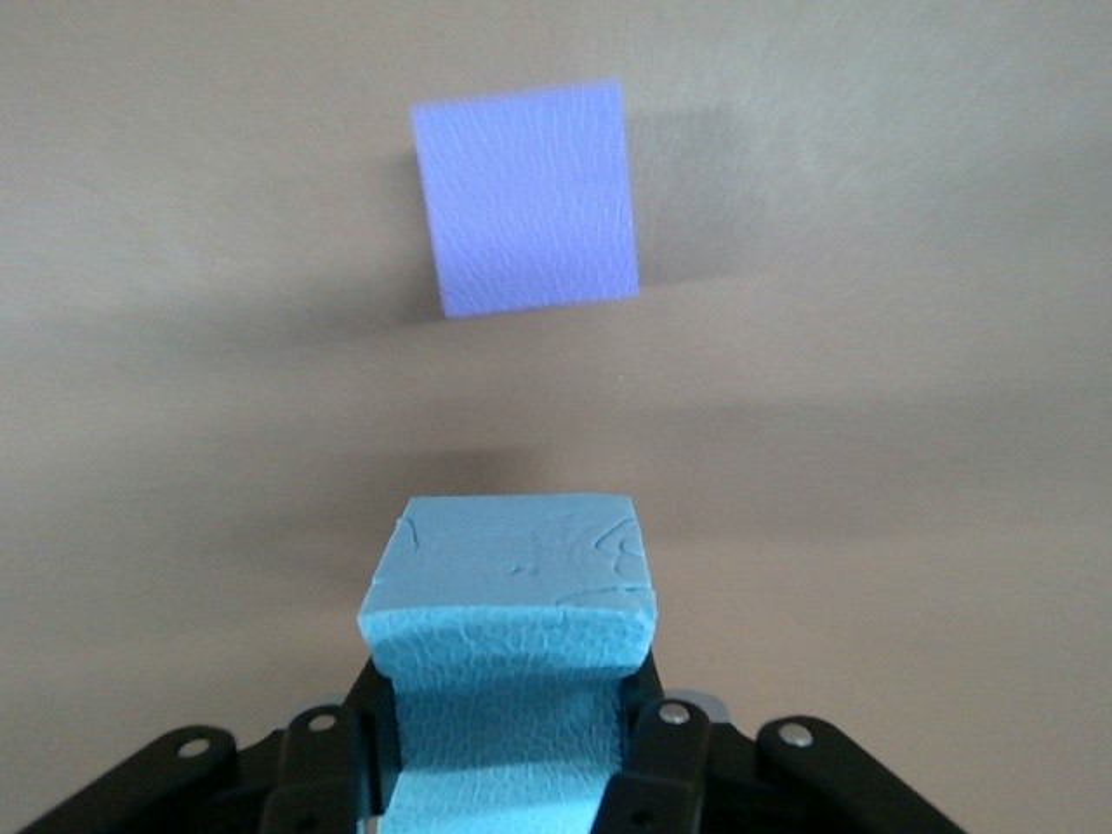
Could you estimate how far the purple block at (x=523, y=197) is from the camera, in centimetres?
The estimated depth of the purple block at (x=523, y=197) from the camera is 18.1 centimetres.
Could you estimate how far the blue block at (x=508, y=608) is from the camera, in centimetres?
The estimated depth of the blue block at (x=508, y=608) from the camera is 12.3 centimetres.
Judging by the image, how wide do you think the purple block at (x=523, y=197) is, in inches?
In reality, the purple block at (x=523, y=197) is 2.2 inches wide.
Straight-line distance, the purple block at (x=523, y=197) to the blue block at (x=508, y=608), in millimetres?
A straight line from the purple block at (x=523, y=197) to the blue block at (x=508, y=608) would be 111 millimetres long.
